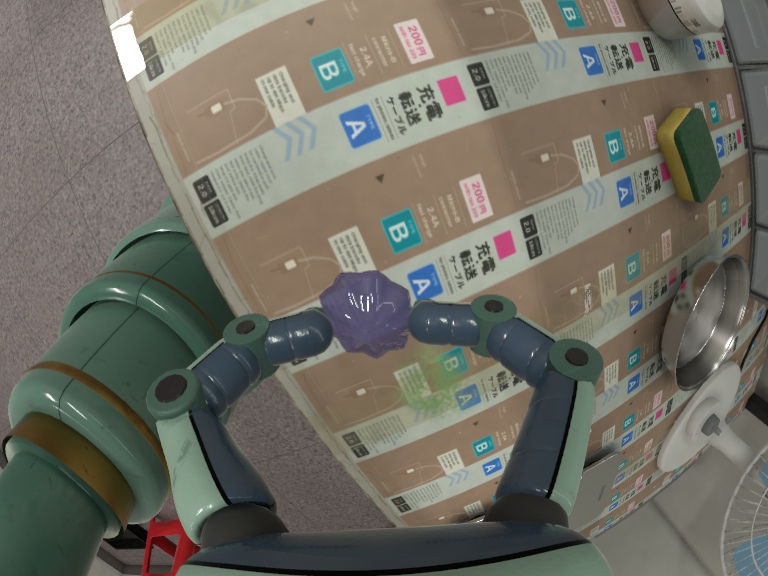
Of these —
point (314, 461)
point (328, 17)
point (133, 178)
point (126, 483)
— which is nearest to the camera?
point (328, 17)

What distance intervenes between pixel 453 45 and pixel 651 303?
0.272 metres

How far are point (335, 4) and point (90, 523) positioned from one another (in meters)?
0.363

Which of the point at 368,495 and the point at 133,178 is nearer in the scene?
the point at 368,495

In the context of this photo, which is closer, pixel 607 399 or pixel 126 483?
pixel 126 483

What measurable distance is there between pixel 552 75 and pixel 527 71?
0.020 meters

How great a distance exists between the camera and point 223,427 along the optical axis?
0.053 meters

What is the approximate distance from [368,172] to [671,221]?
0.867 ft

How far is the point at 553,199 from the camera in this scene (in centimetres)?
20.4

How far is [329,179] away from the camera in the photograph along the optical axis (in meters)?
0.181

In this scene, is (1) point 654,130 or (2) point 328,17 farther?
(1) point 654,130

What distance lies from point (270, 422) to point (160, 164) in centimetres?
110.6

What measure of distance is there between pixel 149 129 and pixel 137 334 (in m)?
0.182

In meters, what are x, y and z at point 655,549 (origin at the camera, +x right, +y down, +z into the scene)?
(1.055, 1.016, 0.759)

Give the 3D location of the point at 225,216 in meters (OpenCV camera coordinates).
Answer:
(-0.090, -0.041, 0.179)

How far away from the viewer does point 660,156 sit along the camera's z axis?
0.203 meters

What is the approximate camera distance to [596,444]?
308 millimetres

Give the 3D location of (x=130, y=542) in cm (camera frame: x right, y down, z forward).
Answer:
(-153.1, 153.7, 127.0)

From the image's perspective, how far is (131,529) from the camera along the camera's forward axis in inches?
46.54

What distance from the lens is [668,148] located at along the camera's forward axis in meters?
0.189

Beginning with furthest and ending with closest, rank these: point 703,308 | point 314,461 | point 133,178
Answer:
point 314,461 → point 133,178 → point 703,308

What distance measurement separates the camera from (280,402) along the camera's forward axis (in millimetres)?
1068

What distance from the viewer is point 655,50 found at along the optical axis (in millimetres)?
171
